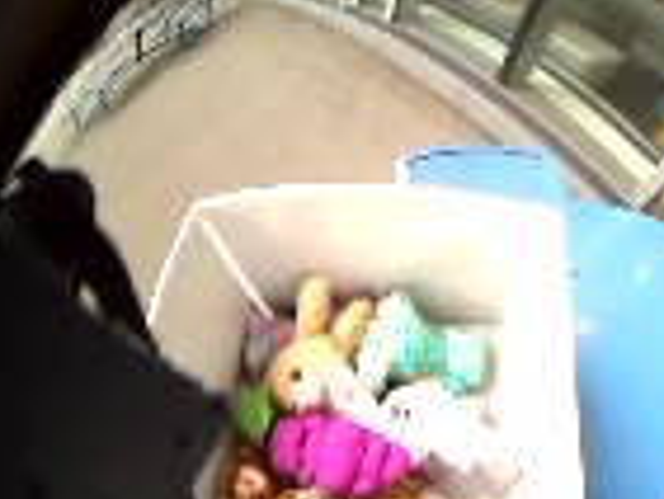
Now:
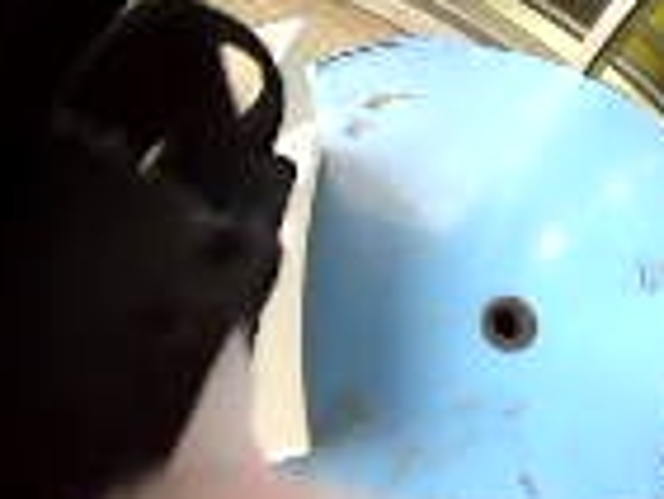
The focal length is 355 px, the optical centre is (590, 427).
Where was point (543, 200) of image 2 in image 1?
out of view
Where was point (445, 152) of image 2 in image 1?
[623, 364]
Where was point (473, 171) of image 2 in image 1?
[647, 384]
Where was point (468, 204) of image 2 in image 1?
[647, 419]
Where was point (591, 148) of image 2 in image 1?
out of view
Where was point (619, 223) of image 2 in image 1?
out of view
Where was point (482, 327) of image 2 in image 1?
out of view
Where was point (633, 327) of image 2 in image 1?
out of view
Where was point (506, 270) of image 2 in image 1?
out of view
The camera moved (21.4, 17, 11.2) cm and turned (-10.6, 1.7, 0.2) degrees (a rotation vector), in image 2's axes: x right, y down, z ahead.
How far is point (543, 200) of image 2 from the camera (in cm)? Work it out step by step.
Same point in image 1: out of view, so can't triangulate
Depth by eye ≈ 42.0 cm
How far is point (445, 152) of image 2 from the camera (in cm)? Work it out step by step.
Same point in image 1: (623, 364)
Lens distortion: too large to triangulate
Depth by eye ≈ 35.4 cm
